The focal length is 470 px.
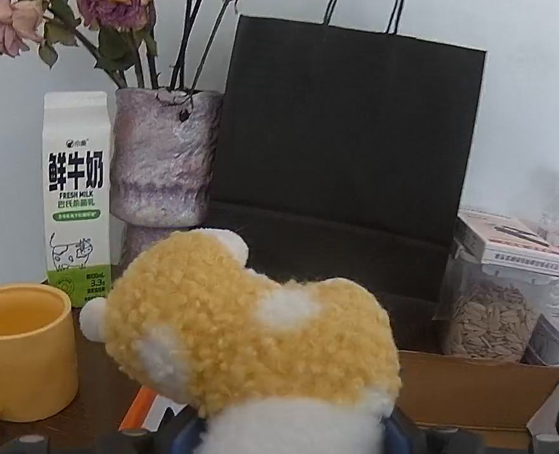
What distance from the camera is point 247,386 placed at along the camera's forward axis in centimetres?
11.4

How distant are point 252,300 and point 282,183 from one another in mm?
354

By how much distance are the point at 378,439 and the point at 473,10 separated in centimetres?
55.2

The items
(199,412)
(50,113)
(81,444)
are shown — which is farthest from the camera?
(50,113)

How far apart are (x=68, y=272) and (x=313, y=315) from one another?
0.420 meters

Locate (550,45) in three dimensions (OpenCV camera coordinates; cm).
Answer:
(33.3, -24.1, 49.3)

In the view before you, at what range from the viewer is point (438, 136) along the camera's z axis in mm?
438

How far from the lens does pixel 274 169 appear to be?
47.9cm

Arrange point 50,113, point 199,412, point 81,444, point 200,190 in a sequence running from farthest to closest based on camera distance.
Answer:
point 200,190, point 50,113, point 81,444, point 199,412

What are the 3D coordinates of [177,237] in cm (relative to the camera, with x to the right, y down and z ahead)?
(-3.3, 0.3, 15.2)

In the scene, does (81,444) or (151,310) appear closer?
(151,310)

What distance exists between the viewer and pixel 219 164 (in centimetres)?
48.7

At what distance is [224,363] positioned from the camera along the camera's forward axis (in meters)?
0.120

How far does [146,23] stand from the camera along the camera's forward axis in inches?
16.21

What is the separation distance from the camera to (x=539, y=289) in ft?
1.457

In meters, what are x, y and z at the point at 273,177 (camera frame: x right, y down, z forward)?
(-0.006, -0.050, 0.481)

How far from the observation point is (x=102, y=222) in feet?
1.577

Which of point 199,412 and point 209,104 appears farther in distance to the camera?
point 209,104

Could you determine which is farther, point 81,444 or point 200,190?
point 200,190

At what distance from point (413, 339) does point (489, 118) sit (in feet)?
0.930

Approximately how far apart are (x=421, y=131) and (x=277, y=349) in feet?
1.219

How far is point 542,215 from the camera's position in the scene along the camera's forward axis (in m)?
0.530

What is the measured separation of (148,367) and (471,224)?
0.415m
